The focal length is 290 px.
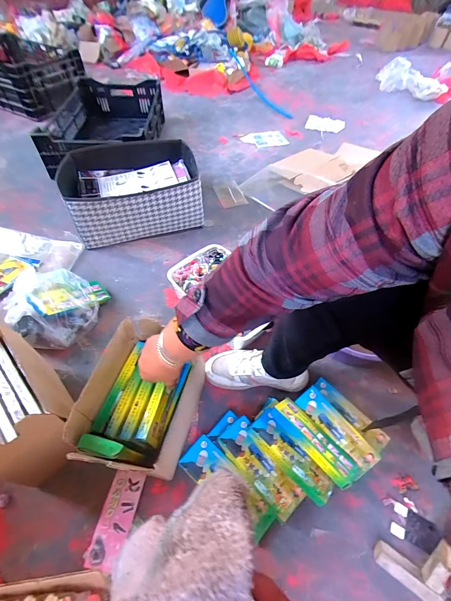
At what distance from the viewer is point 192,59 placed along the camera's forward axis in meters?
2.051

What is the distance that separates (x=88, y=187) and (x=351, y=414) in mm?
1120

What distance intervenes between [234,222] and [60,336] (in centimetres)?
68.7

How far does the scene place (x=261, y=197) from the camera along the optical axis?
1171 millimetres

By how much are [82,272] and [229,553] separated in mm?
925

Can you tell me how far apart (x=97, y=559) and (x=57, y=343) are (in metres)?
0.460

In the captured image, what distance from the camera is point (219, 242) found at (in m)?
1.012

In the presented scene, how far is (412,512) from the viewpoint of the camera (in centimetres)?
55.9

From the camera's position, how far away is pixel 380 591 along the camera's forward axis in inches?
19.55

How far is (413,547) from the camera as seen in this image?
0.525 m

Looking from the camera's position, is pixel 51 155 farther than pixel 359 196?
Yes

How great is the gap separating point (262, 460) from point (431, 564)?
315mm

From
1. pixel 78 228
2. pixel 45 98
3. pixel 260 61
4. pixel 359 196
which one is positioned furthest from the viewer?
pixel 260 61

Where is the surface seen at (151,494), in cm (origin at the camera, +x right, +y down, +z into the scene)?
(-14.4, 37.9, 56.5)

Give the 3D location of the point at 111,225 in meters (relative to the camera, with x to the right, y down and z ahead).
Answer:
(-0.365, -0.239, 0.928)

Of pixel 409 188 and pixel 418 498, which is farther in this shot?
pixel 418 498

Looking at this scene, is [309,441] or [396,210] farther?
[309,441]

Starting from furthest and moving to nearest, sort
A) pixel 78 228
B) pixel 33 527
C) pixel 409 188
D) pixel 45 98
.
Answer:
pixel 45 98
pixel 78 228
pixel 33 527
pixel 409 188

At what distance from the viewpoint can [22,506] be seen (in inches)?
21.76

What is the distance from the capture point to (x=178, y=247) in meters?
0.998

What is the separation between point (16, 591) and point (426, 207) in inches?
21.83

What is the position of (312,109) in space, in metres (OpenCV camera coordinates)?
(0.539, -1.192, 1.806)

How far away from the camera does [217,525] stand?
14.8 cm
